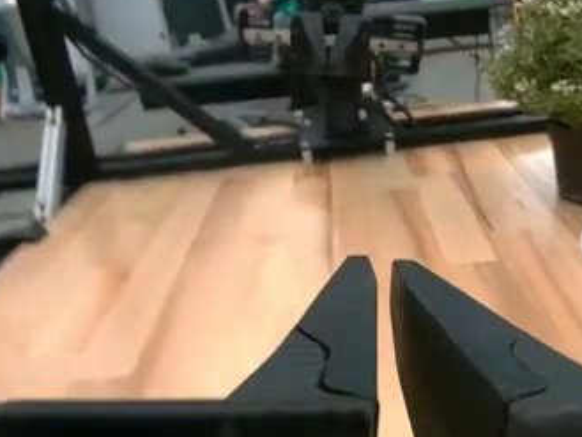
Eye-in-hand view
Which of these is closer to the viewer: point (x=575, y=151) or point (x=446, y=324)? point (x=446, y=324)
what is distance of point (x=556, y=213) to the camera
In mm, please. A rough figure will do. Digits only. 522
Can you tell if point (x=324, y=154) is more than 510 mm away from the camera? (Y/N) Y
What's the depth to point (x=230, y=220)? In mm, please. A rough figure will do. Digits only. 616
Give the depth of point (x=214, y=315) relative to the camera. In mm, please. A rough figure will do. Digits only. 455
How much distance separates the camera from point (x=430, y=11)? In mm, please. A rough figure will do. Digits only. 982
